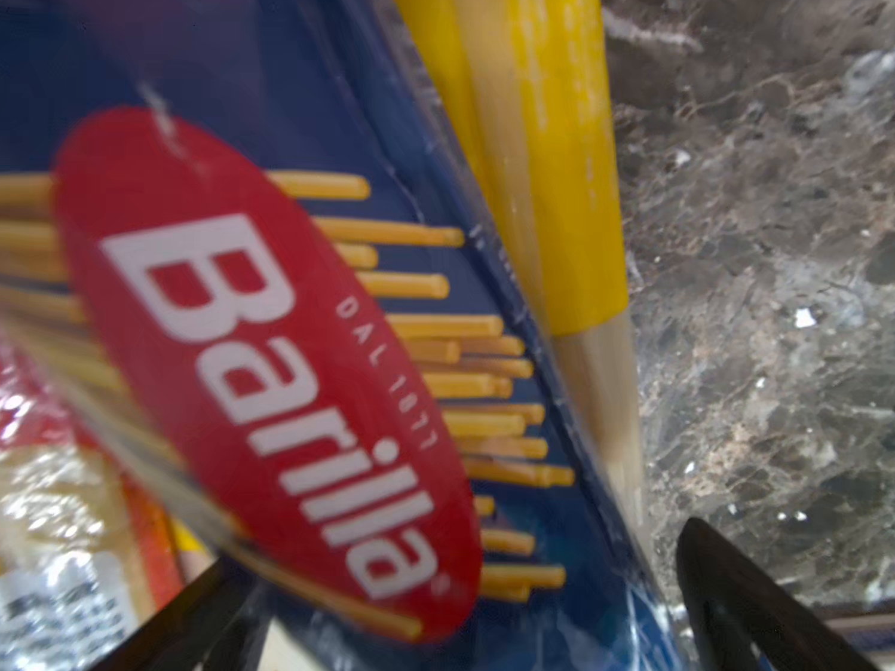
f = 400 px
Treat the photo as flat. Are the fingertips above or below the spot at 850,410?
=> below
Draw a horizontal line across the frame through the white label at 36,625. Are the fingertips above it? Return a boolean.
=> true
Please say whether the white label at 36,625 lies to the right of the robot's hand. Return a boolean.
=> false
